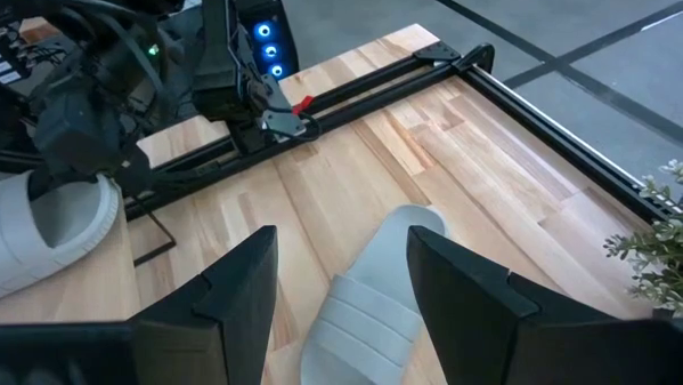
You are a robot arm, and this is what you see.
Suppose the robot wants the plant at <651, 249> to leave its view as fast as possible. Should it rotate the camera left or right?

left

After the wrist spins the camera half a turn around its viewing axis, where would the plant at <651, 249> be relative to the grey slide at <365, 329>: left or right?

left

